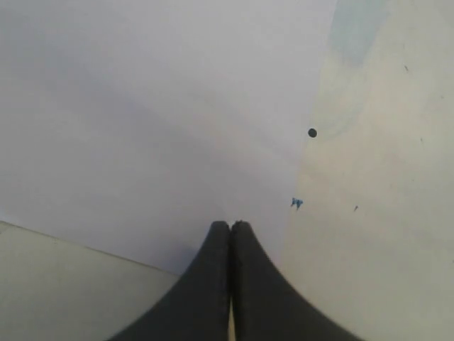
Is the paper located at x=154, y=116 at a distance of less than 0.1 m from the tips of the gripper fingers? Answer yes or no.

Yes

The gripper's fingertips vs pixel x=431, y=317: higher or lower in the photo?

Higher

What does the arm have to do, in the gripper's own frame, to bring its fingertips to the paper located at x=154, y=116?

Left: 0.028 m, up: 0.039 m, forward: 0.026 m

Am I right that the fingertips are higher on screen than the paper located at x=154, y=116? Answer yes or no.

No

